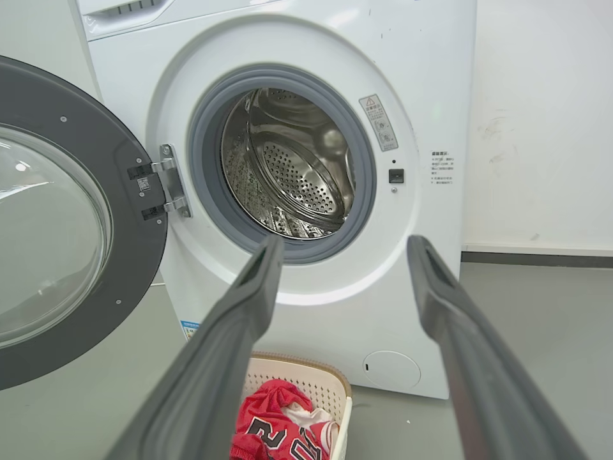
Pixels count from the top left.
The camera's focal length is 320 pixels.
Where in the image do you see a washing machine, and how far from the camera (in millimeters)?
<317, 307>, 603mm
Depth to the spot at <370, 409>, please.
643mm
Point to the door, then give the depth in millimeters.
<130, 211>, 554mm
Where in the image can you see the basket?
<297, 370>
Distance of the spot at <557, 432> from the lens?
48mm
